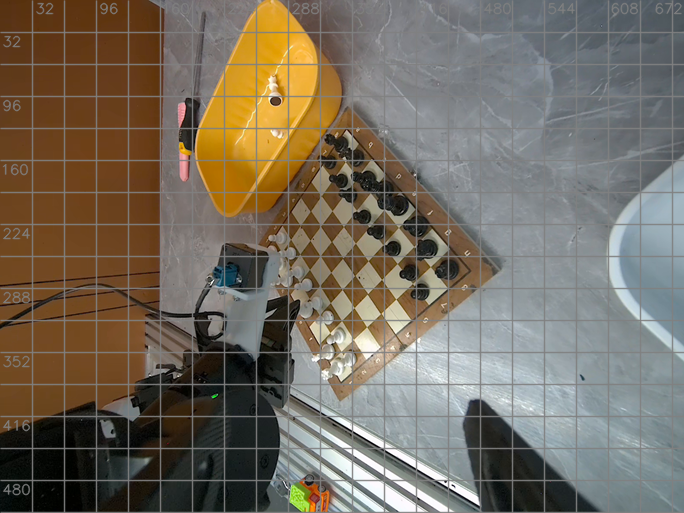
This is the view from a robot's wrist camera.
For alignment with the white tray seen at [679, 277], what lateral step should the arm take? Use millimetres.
233 mm to the right, approximately.

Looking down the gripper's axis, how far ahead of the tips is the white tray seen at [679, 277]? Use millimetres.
Around 107 mm forward.

